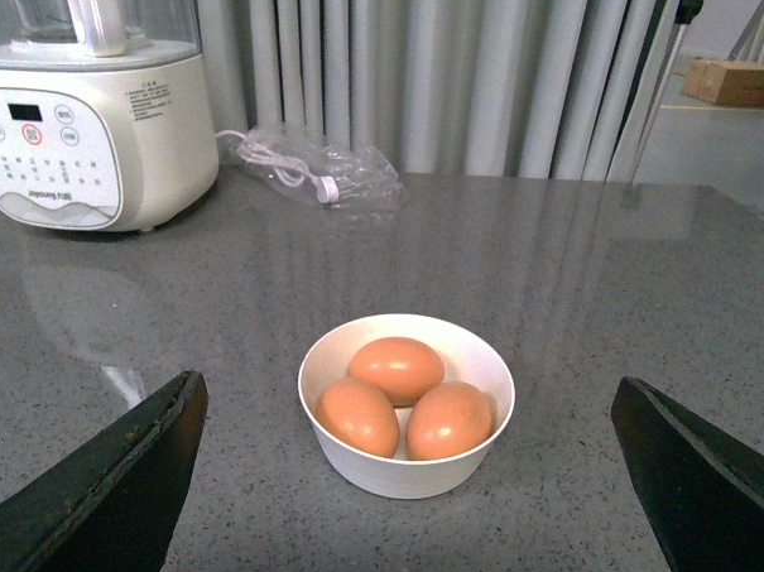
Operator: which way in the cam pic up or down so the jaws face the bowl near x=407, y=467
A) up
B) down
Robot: B)
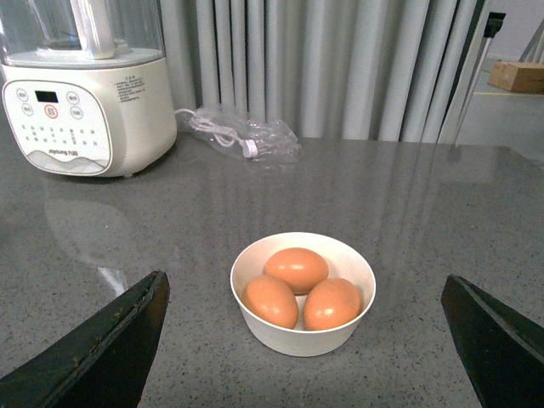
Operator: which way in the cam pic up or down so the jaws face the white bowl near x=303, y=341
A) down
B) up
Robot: A)
